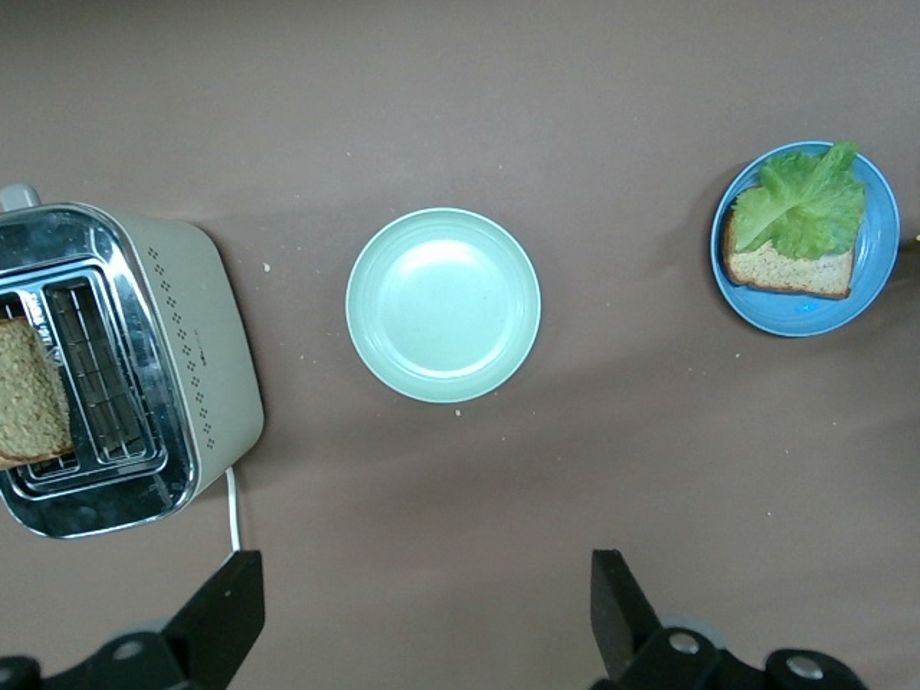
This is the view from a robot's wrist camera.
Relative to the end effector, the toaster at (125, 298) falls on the left.
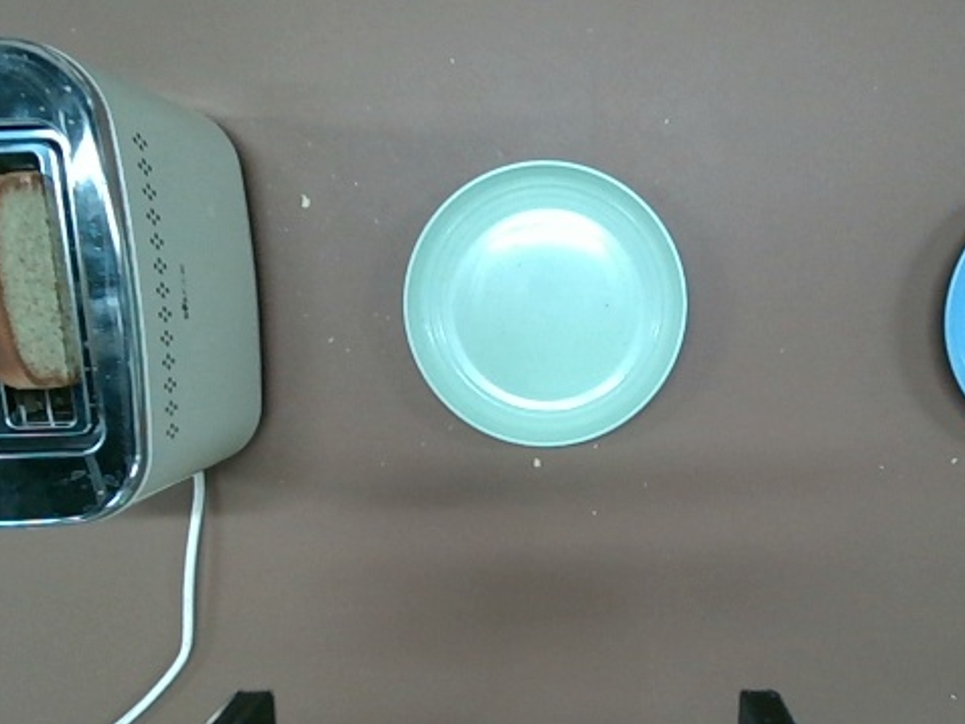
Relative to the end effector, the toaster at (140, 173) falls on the left.
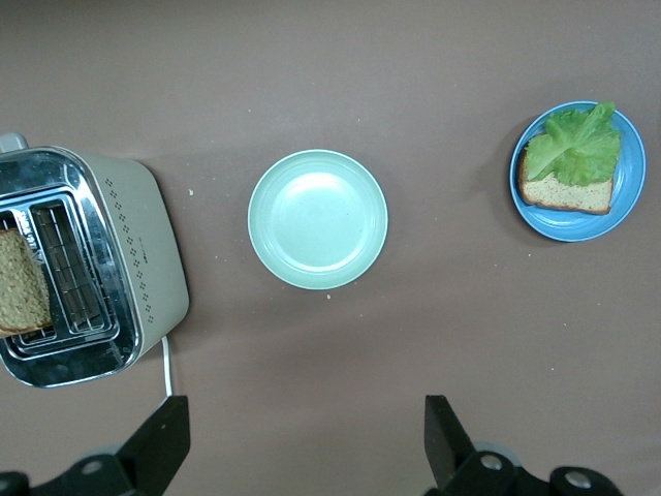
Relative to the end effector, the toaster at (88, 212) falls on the left.
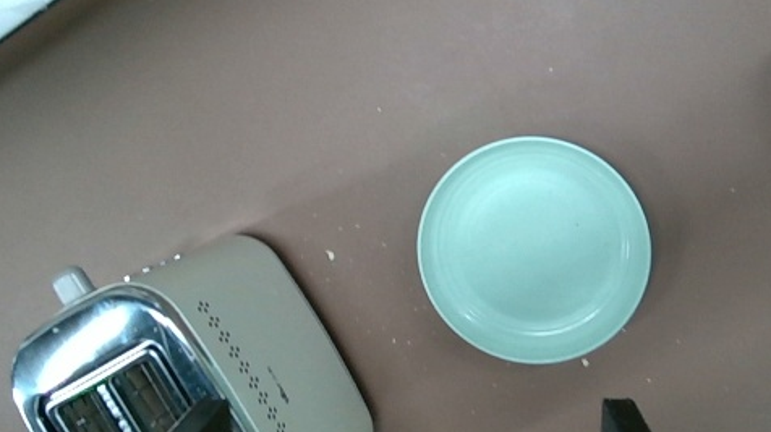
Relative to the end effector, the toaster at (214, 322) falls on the left.
